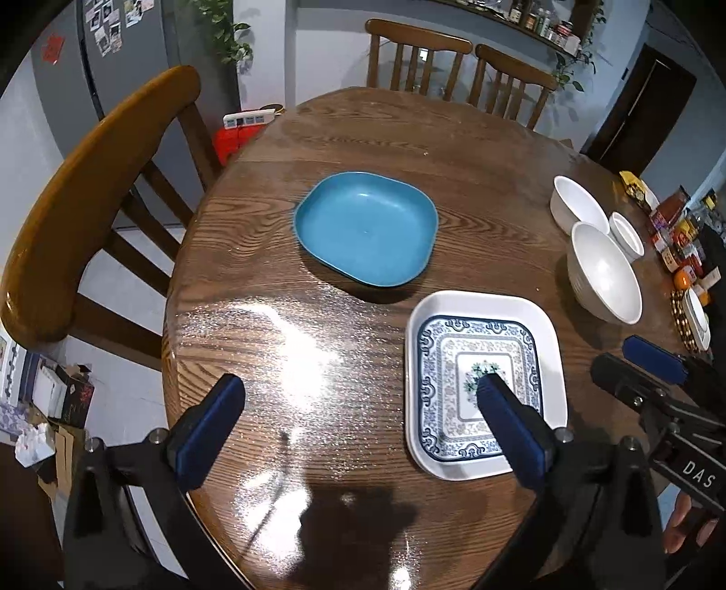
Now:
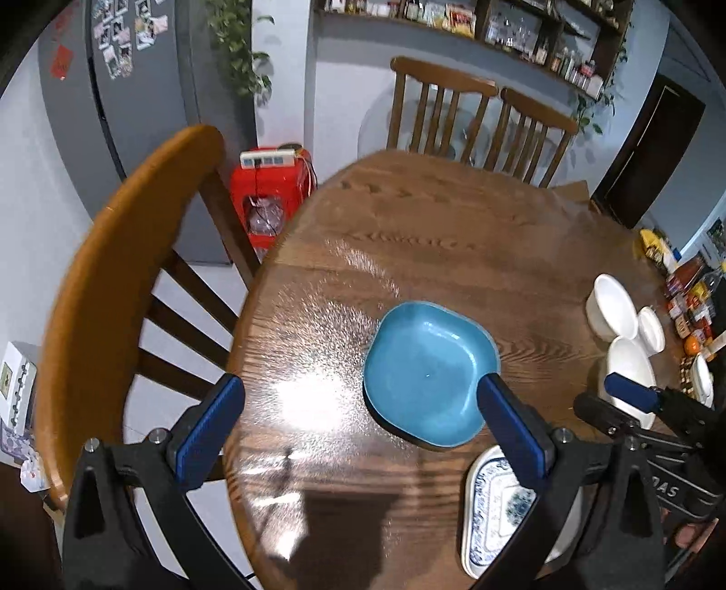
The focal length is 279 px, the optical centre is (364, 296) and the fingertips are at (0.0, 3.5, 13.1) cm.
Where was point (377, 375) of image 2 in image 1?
[310, 226]
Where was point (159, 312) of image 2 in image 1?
[133, 204]
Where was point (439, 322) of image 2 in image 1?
[378, 188]
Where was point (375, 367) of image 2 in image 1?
[309, 220]
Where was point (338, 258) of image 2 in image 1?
[293, 154]
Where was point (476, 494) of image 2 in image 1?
[421, 353]
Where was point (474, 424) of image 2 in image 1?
[413, 271]
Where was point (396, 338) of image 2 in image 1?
[331, 199]
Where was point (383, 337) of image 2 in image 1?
[318, 197]
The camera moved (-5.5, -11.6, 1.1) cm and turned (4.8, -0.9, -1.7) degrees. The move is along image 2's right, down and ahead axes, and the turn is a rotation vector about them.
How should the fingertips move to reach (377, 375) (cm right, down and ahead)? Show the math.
Match in image 1: (310, 226)
Lens distortion: small
Without the rotation = (310, 226) rotated by (-4.8, 0.9, 1.7) degrees = (317, 249)
Shift in y = 249 - 375 = -126 px
Pixels from centre = 249 - 296 = -47 px
Depth = (focal length * move down - pixels from centre * move ahead) / shift = (279 * (-11.6) - (-47) * 1.1) / (-126) = (-3236.4 - (-51.7)) / (-126) = -3184.7 / (-126) = 25.3 cm
Right of the camera: about 1.2 cm
Down from the camera: about 7.4 cm
Offset = (right, down, depth) - fingertips = (1.2, 7.4, 25.3) - (0.0, 3.5, 13.1) = (1.2, 3.9, 12.2) cm
If I closed now, would that point be between the fingertips? no
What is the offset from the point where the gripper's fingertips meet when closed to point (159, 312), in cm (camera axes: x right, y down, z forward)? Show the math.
Match in image 1: (133, 204)
Lens distortion: too large to triangulate
Estimated depth: about 24.8 cm
Right of the camera: about -22.9 cm
Down from the camera: about 1.7 cm
Offset = (right, down, depth) - fingertips = (-22.9, 1.7, 24.8) - (0.0, 3.5, 13.1) = (-22.9, -1.8, 11.7) cm
If I closed now, would that point be between the fingertips? no
